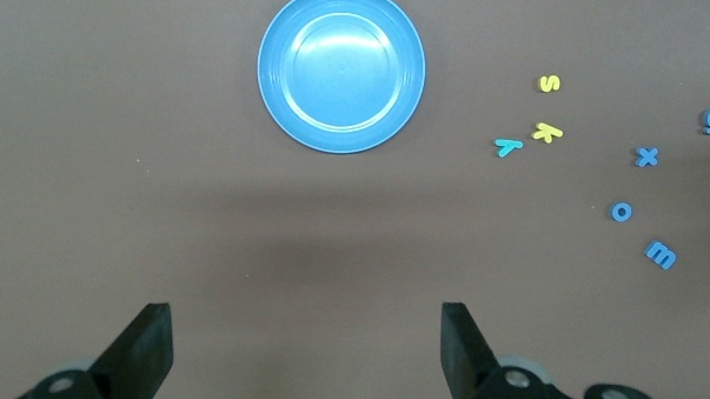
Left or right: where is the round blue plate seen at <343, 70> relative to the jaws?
Right.
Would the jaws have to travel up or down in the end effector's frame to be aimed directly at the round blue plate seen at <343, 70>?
Up.
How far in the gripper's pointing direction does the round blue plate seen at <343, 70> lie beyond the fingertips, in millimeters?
401 mm.
